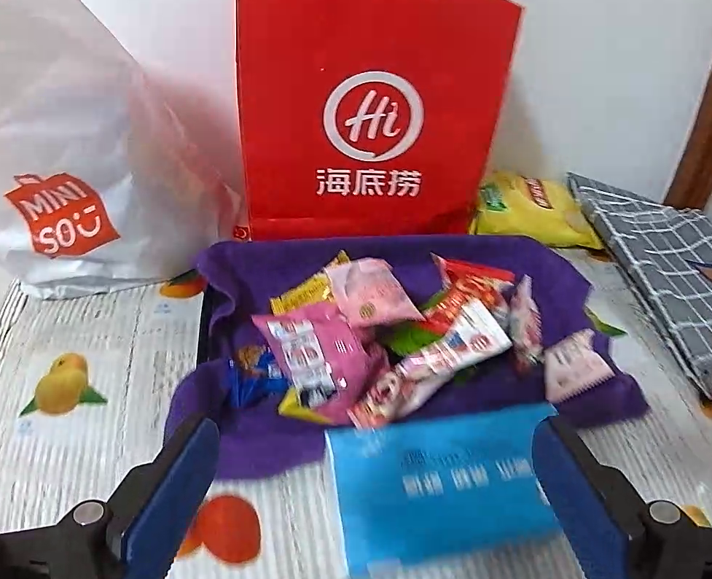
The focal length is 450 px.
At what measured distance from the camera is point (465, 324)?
0.299m

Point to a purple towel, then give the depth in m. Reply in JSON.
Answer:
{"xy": [239, 435], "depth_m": 0.268}

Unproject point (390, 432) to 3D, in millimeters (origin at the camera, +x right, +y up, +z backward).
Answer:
(20, -83, -253)

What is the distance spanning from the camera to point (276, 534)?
0.833 feet

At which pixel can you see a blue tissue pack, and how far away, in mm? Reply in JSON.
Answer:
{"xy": [443, 494], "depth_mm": 224}

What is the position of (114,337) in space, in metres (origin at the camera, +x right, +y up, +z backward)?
(-0.217, -0.041, -0.359)

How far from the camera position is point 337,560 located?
0.244m

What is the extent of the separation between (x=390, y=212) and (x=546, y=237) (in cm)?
19.4

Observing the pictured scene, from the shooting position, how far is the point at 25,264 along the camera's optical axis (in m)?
0.342

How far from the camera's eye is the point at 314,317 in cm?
30.8

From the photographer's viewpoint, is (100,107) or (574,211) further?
(574,211)

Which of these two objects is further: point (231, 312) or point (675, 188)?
point (675, 188)

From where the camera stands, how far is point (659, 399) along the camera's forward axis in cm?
34.1

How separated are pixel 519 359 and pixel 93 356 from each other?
0.359 meters

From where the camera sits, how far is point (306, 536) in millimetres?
255

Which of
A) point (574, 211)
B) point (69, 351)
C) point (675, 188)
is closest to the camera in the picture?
point (69, 351)

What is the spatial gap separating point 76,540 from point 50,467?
285mm

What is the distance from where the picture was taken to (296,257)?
16.43 inches

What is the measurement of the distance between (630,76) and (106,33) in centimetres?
62.1
